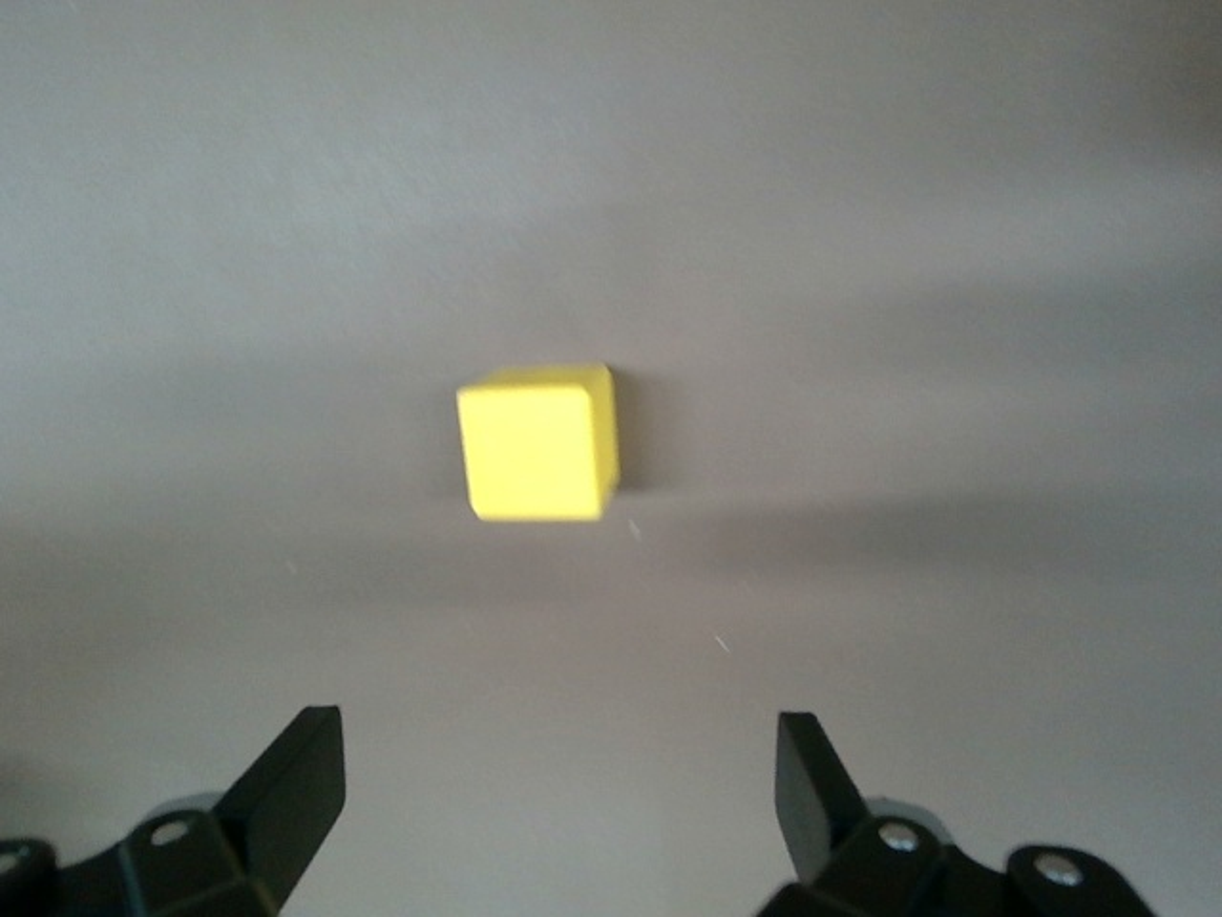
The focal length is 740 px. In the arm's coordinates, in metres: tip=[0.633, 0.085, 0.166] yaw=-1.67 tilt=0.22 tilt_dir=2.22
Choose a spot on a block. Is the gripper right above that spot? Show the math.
Block: pixel (541, 449)
Spot straight below the gripper: (650, 496)
Gap right in the picture ~ -0.033 m
Gap up in the picture ~ 0.035 m
Picture right, in the arm's axes = (cos(yaw), sin(yaw)) = (cos(-1.67), sin(-1.67)) = (-0.099, -0.995)
Picture up, in the arm's axes = (-sin(yaw), cos(yaw)) = (0.995, -0.099)
Move = gap right * picture right + gap up * picture up = -0.033 * (-0.099, -0.995) + 0.035 * (0.995, -0.099) = (0.038, 0.029) m
New position = tip + move = (0.633, 0.085) + (0.038, 0.029) = (0.671, 0.114) m
Length of the move = sqrt(0.038**2 + 0.029**2) = 0.048 m
Lined up (within 0.02 m)? 0.048 >= 0.02, so no
